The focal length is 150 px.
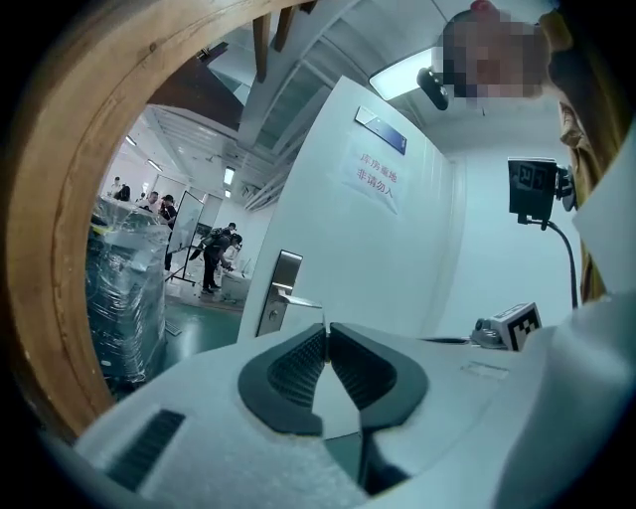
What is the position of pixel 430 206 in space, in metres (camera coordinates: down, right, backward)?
(-0.228, 0.551, -0.628)

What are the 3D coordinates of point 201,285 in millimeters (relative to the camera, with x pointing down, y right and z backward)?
(712, -2496, -2635)

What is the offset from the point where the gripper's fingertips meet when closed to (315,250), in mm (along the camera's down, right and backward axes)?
(-60, -22, -358)

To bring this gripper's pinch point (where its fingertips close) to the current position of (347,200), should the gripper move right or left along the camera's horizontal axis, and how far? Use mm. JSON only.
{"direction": "right", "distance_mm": 85}

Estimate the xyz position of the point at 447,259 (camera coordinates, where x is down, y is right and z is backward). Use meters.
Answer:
(0.043, 0.693, -0.668)

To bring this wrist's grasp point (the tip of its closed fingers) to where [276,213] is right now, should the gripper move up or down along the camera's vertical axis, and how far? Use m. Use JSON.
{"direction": "up", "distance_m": 0.168}

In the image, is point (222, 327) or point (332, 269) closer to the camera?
point (332, 269)

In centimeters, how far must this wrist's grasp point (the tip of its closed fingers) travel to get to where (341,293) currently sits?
41.3

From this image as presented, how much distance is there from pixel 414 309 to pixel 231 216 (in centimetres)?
441.3

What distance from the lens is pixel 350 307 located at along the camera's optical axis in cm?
52.4

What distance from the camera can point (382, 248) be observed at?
1.794 feet

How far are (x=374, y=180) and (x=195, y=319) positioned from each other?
2.283 m

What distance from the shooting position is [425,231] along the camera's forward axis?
62.3 cm

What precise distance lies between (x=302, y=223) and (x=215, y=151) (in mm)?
2757

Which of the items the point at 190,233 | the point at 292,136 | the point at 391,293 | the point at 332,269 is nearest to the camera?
the point at 332,269

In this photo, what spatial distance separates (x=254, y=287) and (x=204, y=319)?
75.45 inches

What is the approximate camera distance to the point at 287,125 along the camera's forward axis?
57.95 inches

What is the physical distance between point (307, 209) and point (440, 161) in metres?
0.871

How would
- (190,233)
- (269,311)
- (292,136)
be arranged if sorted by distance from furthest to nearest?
(190,233) → (292,136) → (269,311)

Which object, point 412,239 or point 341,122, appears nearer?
point 341,122

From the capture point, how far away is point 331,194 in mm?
469

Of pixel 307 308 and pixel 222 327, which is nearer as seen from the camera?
pixel 307 308

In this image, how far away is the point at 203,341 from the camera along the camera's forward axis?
3.903ft

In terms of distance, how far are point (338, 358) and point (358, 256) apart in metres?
0.447

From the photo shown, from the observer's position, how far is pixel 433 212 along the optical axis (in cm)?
63.8

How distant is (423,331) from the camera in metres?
0.663

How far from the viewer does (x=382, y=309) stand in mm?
572
